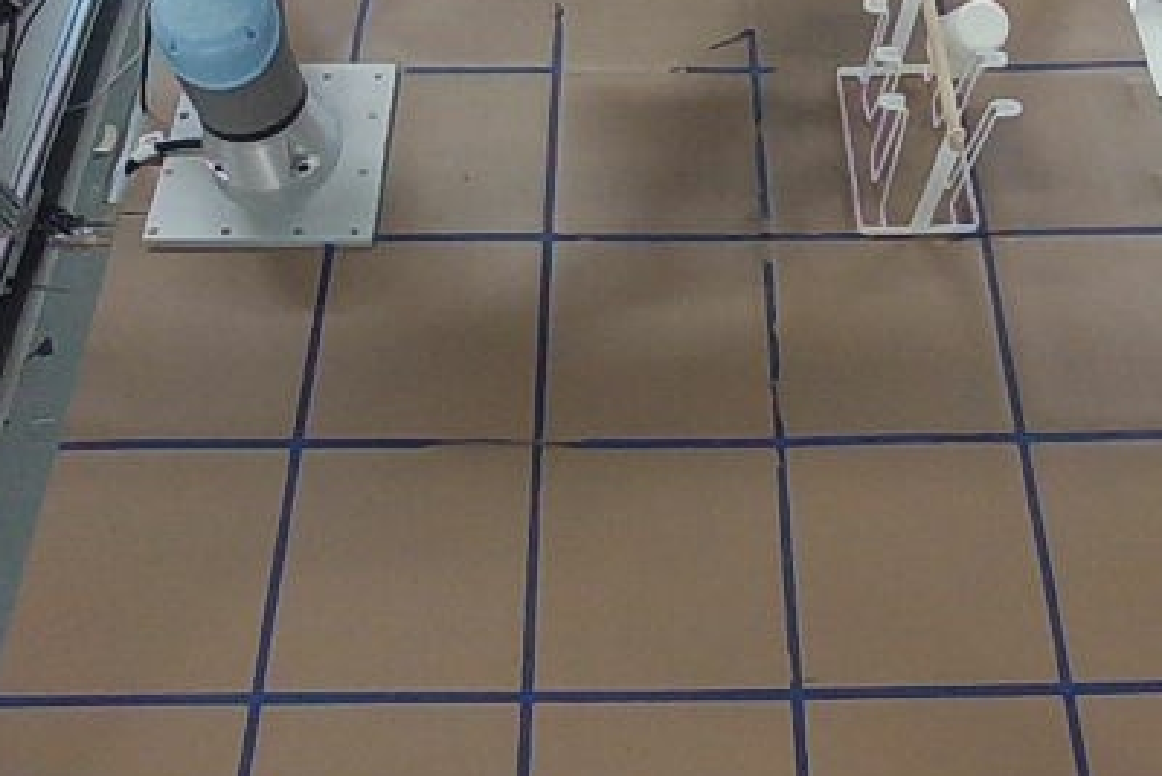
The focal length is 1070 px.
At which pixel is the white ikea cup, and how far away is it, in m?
(974, 33), 1.126 m
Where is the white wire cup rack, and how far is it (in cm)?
(902, 184), 119.6 cm
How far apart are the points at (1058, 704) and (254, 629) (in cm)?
72.1
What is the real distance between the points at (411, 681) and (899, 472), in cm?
49.4
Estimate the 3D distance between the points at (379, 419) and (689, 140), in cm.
47.0
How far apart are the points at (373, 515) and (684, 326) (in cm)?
36.4
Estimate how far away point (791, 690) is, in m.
0.95
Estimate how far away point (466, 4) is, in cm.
135.3
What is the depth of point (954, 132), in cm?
102.7
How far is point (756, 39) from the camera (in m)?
1.32
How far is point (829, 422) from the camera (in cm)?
106.6
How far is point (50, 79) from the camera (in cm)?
215.4
